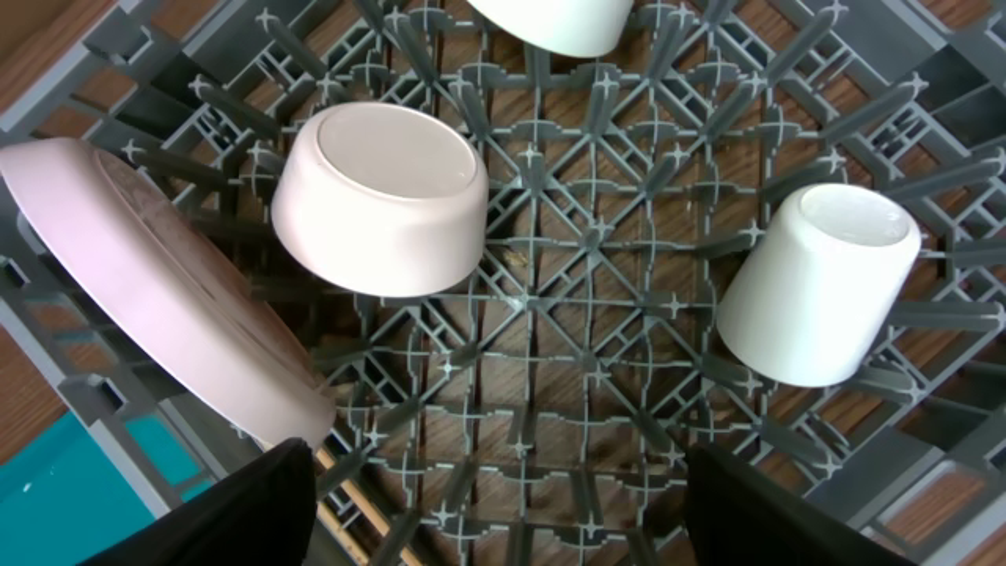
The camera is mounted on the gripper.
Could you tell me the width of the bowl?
103 mm
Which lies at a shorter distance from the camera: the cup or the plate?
the plate
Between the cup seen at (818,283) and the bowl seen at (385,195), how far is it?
199 mm
